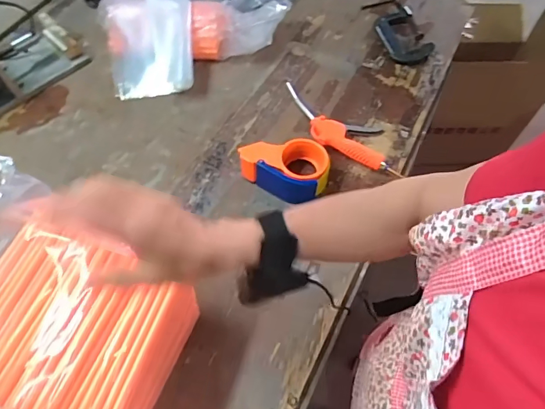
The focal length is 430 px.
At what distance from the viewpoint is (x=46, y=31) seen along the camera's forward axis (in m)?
0.84

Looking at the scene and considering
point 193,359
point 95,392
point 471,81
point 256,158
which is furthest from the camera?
point 471,81

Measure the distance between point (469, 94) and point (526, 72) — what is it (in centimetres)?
16.9

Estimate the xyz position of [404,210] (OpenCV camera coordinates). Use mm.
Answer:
(124, 6, 400)

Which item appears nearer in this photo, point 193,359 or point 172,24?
point 193,359

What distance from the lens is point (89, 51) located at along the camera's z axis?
883 mm

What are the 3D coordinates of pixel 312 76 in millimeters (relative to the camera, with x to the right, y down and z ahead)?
(78, -249, 826)

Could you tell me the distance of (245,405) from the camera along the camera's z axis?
1.901 ft

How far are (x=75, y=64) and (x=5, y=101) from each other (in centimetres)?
15.1

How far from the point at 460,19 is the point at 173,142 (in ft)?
2.16

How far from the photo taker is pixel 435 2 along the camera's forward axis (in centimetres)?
92.6

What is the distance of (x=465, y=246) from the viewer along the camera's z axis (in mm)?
279

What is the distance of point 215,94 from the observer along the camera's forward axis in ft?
2.68

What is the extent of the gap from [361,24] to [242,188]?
0.47 metres

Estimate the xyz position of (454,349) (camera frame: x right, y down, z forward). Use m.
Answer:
(0.116, 0.093, 0.274)

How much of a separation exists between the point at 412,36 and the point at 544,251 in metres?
0.75

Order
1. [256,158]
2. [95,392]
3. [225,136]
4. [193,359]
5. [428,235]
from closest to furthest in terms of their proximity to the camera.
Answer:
1. [428,235]
2. [95,392]
3. [193,359]
4. [256,158]
5. [225,136]

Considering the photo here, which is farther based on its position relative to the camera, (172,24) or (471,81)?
(471,81)

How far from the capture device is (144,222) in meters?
0.36

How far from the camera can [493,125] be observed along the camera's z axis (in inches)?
54.96

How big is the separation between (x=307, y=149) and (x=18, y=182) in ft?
1.43

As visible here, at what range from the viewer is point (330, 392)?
119.7 cm
